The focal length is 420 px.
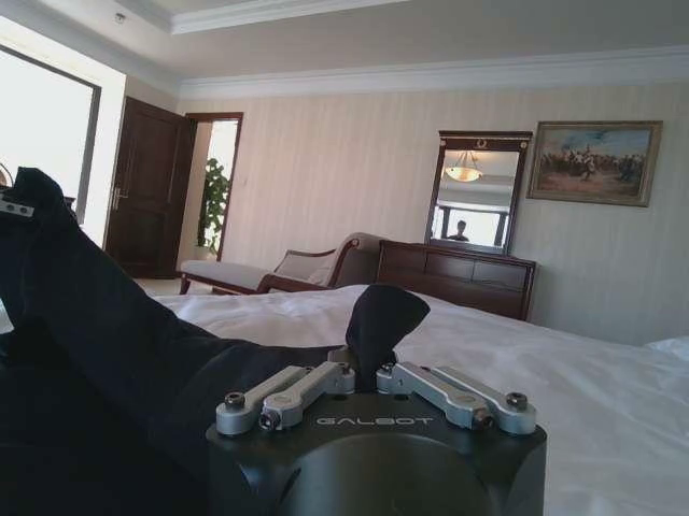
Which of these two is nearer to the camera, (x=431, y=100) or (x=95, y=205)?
(x=431, y=100)

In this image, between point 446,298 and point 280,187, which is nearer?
point 446,298

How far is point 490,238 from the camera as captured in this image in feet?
11.221

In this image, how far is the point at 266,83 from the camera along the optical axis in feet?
15.228

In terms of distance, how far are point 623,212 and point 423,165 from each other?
157.8 centimetres

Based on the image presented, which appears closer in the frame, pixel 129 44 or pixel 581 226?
pixel 581 226

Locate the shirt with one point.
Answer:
(379, 323)

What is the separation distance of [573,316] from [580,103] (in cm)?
161.7

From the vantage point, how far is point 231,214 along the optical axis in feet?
15.774

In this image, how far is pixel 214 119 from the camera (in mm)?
5021

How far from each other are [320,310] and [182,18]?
394.8 cm

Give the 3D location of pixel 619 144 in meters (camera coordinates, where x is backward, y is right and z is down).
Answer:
(-3.030, 2.032, -0.850)

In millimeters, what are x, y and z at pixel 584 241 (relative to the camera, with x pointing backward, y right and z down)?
(-3126, 1825, -150)

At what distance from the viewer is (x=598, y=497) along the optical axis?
339 millimetres

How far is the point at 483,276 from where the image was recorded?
2.997m

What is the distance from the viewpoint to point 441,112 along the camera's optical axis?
3.685 m

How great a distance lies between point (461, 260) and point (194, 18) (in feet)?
10.378

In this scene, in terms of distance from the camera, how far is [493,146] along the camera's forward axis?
3.410 meters
